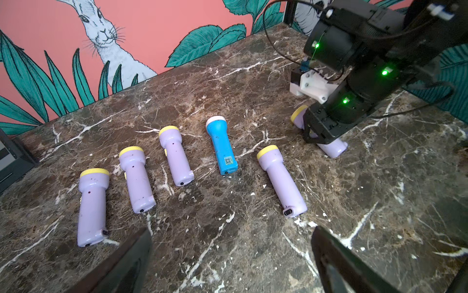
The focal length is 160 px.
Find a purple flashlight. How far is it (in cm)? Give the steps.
Pixel: (132, 159)
Endpoints: (128, 146), (146, 211)
Apparent size = √((146 − 128)² + (211 − 146)²) = 67 px
Physical size ≈ 12.5 cm
Depth = focal length × physical size / apparent size = 160 × 12.5 / 67 = 29.9 cm
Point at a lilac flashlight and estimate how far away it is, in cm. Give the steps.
Pixel: (268, 156)
Endpoints: (273, 185), (291, 176)
Apparent size = √((291 − 273)² + (185 − 176)²) = 20 px
Physical size ≈ 3.5 cm
Depth = focal length × physical size / apparent size = 160 × 3.5 / 20 = 28.0 cm
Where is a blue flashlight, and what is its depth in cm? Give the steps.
Pixel: (217, 125)
Endpoints: (213, 116), (231, 172)
Apparent size = √((231 − 213)² + (172 − 116)²) = 59 px
Physical size ≈ 12.0 cm
Depth = focal length × physical size / apparent size = 160 × 12.0 / 59 = 32.5 cm
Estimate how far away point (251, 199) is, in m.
0.31
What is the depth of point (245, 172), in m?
0.34
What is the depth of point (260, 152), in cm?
32.0
